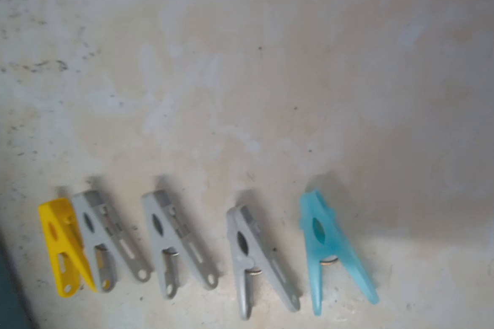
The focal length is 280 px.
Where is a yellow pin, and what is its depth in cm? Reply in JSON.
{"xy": [59, 222], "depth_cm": 15.4}
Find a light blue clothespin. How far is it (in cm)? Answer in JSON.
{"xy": [326, 243], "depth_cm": 12.4}
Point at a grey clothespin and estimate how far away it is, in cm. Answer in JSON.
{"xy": [253, 255], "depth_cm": 13.4}
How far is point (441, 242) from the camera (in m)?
0.121
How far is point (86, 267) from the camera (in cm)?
16.1
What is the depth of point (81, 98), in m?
0.144
